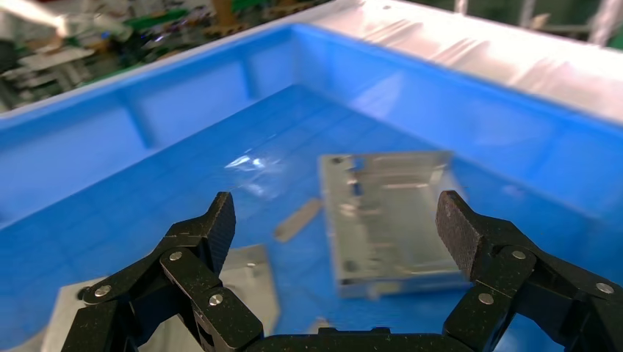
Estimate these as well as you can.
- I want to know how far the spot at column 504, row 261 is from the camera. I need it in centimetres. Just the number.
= 10
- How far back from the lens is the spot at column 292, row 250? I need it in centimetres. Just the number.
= 22
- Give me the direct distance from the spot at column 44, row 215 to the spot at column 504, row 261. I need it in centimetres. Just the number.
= 30
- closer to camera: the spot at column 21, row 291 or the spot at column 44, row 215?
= spot at column 21, row 291
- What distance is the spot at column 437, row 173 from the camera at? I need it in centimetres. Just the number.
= 26
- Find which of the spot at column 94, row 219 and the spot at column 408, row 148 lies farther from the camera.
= spot at column 408, row 148
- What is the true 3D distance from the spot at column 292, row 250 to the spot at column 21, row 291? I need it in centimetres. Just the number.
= 17
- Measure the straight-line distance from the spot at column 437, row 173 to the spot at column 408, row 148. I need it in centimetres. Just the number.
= 5
